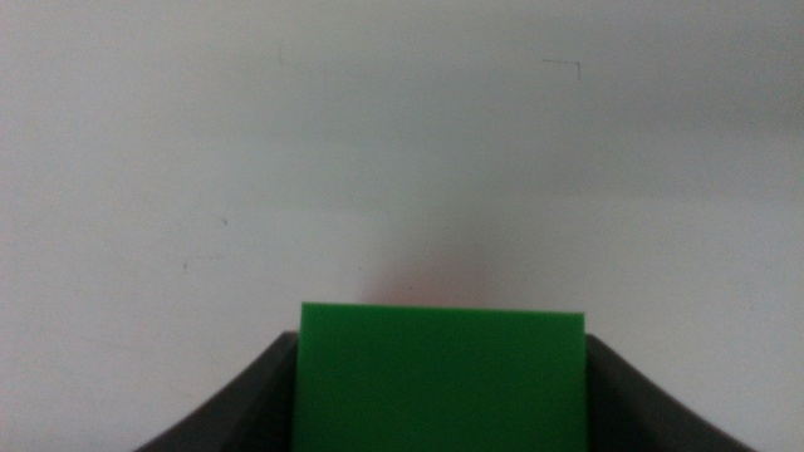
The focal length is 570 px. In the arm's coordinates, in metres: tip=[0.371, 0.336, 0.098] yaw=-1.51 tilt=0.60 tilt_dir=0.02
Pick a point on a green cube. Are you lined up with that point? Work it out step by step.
Green cube: pixel (439, 376)
Spot straight below the gripper: (433, 376)
Error right in the picture ≈ 0.000 m
Error up in the picture ≈ 0.000 m
Picture right, in the arm's axes = (cos(yaw), sin(yaw)) = (cos(-1.51), sin(-1.51)) = (0.061, -0.998)
Picture up, in the arm's axes = (-sin(yaw), cos(yaw)) = (0.998, 0.061)
Move = error right · picture right + error up · picture up = 0.000 · (0.061, -0.998) + 0.000 · (0.998, 0.061) = (0.000, 0.000) m
New position = tip + move = (0.371, 0.336) + (0.000, 0.000) = (0.371, 0.336) m
Length of the move = √(0.000² + 0.000²) = 0.000 m
Lined up (within 0.02 m)? 0.000 < 0.02, so yes
